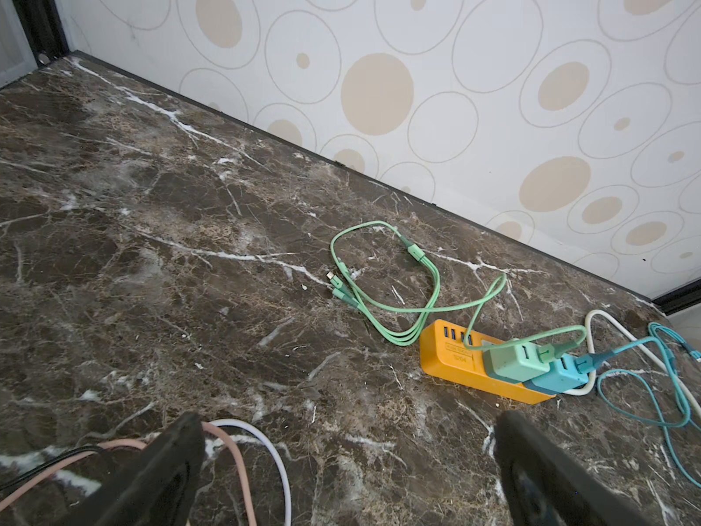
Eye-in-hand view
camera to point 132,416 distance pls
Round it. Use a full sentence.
Point 132,416 lies at roughly 21 cm from the camera.

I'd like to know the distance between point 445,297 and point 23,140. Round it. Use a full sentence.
The real-world distance between point 445,297 and point 23,140 is approximately 49 cm.

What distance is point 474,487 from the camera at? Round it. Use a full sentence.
Seen from the camera, point 474,487 lies at a depth of 27 cm.

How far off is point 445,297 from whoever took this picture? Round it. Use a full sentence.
Measured from the camera, point 445,297 is 40 cm away.

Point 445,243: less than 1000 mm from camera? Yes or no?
yes

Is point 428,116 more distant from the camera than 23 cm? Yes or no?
yes

